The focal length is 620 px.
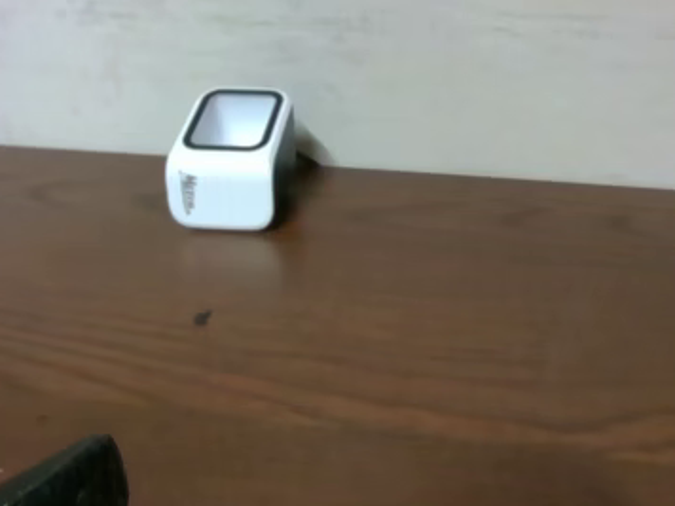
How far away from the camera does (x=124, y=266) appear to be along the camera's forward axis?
0.484 metres

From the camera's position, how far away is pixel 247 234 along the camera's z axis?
1.696 ft

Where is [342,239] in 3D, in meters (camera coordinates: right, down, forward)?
(0.005, -0.011, 0.498)

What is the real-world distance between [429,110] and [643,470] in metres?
0.380

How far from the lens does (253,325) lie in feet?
1.348

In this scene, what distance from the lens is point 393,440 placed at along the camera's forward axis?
0.316m

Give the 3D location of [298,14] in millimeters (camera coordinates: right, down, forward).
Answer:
(-33, -214, 563)

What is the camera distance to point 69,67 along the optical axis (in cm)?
65.6

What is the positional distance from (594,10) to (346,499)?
42.8cm

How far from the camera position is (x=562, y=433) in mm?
308

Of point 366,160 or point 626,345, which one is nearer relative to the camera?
point 626,345

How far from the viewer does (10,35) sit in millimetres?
658

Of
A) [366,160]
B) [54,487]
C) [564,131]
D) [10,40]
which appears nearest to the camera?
[54,487]

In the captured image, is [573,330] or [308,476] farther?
[573,330]

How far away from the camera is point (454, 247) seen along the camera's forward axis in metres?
0.478

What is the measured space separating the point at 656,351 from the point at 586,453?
0.335ft

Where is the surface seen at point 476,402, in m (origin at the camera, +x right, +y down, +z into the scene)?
(0.077, 0.083, 0.333)

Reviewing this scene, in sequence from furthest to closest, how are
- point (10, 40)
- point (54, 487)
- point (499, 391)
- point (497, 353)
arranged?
point (10, 40) > point (497, 353) > point (499, 391) > point (54, 487)

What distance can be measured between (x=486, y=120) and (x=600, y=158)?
11.2cm

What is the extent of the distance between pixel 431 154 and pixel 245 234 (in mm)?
198

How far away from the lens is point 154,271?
47.6 cm

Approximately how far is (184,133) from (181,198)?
5.4 cm

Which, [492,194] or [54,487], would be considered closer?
[54,487]
